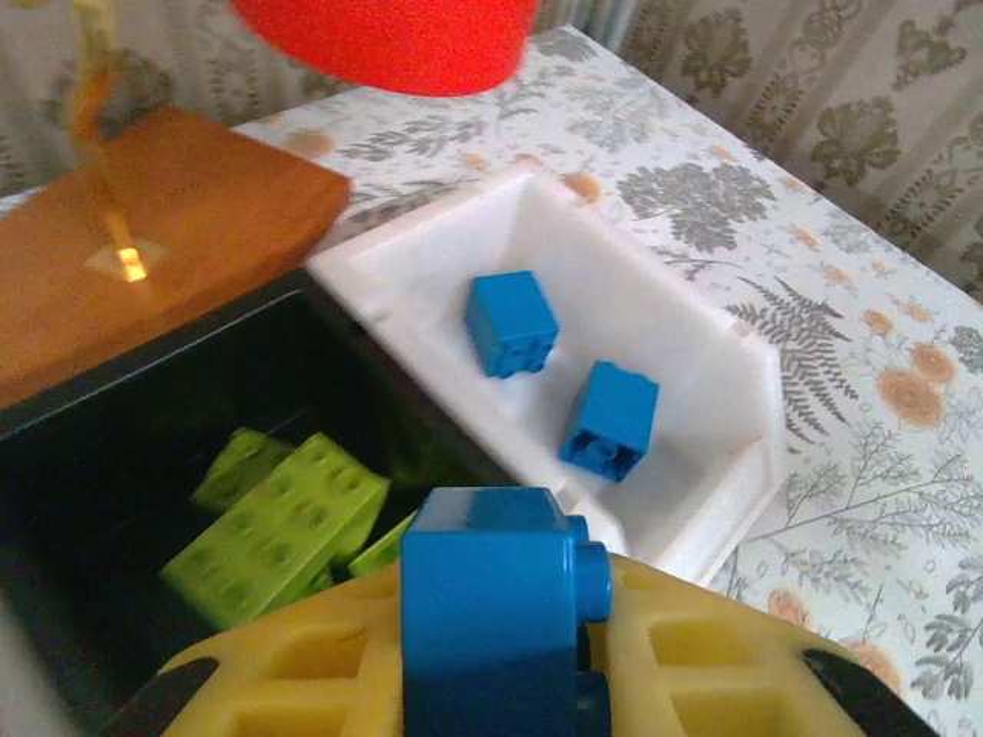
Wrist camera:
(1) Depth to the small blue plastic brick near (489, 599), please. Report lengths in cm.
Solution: Looks like 6.5 centimeters.
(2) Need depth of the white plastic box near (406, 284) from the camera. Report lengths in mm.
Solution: Approximately 253 millimeters.
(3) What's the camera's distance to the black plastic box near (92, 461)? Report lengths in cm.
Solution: 18.0 centimeters, roughly.
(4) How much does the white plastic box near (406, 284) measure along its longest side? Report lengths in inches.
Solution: 7.6 inches.
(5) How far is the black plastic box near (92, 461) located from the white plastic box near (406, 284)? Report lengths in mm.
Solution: 129 millimeters
